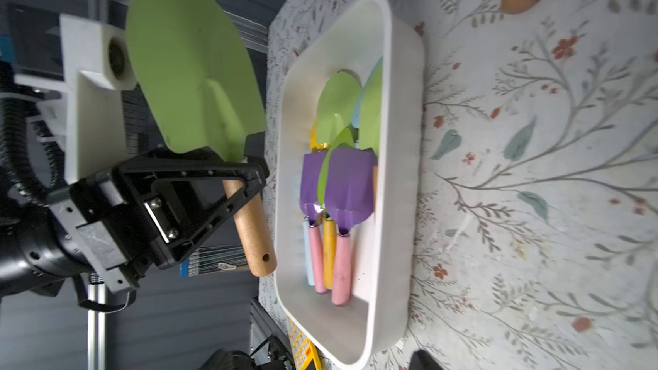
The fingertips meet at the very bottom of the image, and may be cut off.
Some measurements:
Horizontally speaking, is the green shovel at (197, 69) right of the tool tip? True or false?

False

Please find the distance between the storage box at (401, 148) and the gripper's fingertips. (in mm) Use a full sentence.

Distance from the claw tips to the storage box at (401, 148) is estimated at 192 millimetres.

In the robot's wrist image, does the tool tip move up or down to aim at the green shovel at (197, 69)? Use a full sentence.

In my own camera frame, to point at the green shovel at (197, 69) I have to go up.

In the direction the gripper is pointing, how far off is the green shovel at (197, 69) in mm? Use a full sentence.

Moving straight along its axis, the tool tip reaches the level of the green shovel at (197, 69) after 116 millimetres.

